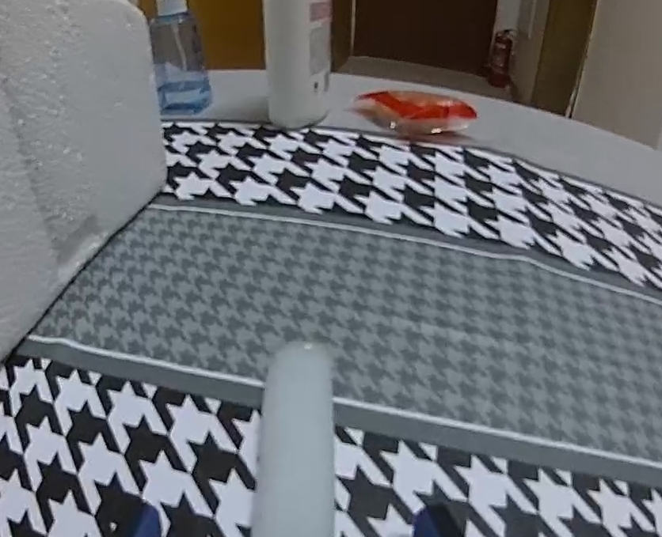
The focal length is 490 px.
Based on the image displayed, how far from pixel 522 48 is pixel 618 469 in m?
3.379

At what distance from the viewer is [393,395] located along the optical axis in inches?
6.36

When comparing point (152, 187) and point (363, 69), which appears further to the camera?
point (363, 69)

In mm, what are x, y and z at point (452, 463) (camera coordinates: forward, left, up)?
(141, -40, -60)

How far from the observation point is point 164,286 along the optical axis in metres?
0.202

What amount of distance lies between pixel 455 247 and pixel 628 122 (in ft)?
4.653

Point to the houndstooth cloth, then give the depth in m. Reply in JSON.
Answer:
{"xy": [603, 520], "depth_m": 0.125}

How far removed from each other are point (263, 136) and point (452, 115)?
0.441 feet

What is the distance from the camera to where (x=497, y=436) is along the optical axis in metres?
0.150

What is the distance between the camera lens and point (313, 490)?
12.2cm

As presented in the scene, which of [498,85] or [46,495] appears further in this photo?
[498,85]

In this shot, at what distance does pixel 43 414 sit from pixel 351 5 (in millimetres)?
3794

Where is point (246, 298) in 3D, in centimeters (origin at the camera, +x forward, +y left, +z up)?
(19.7, 3.4, -1.2)

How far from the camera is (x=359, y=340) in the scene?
181 millimetres

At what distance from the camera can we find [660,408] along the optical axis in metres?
0.163

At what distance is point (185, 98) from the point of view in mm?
371

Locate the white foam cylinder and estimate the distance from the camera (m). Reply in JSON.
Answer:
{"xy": [294, 520], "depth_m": 0.114}

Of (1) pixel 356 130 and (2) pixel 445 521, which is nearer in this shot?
(2) pixel 445 521

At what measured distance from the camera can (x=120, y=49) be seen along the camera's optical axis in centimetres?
19.8
